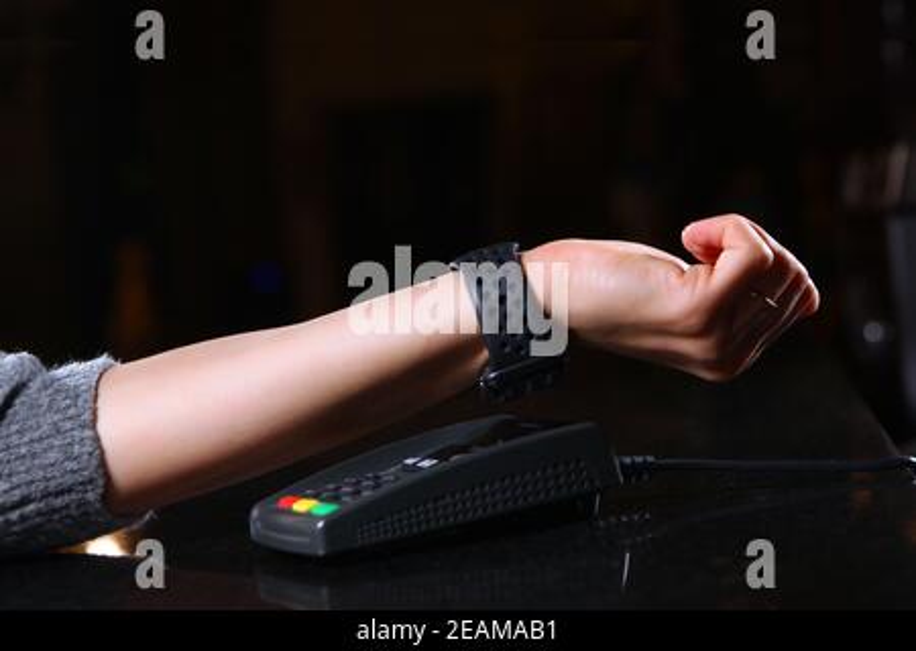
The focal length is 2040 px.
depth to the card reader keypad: 91.0cm
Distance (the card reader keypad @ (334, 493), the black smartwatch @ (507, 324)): 11.3cm
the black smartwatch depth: 94.3cm
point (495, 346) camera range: 94.6cm
